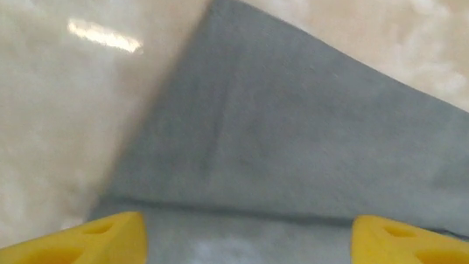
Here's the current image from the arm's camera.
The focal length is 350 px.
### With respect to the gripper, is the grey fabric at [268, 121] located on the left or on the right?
right

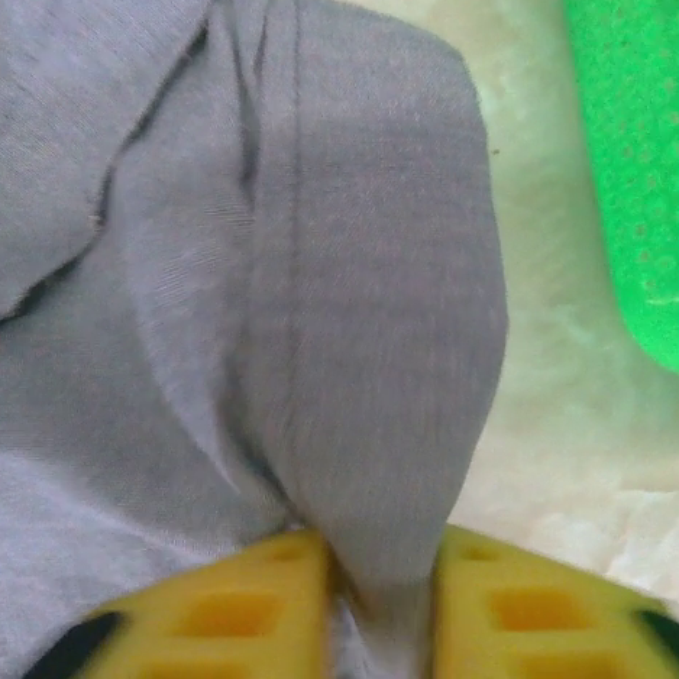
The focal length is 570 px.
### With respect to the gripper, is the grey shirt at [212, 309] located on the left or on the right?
left

